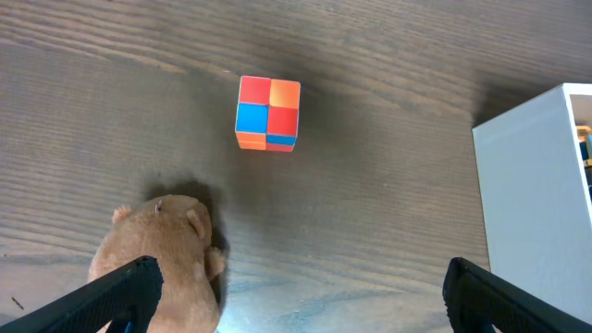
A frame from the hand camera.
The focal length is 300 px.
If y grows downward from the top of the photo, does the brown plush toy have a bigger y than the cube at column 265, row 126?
yes
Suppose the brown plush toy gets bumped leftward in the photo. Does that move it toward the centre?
no
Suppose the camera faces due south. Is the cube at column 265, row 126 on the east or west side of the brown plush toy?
west
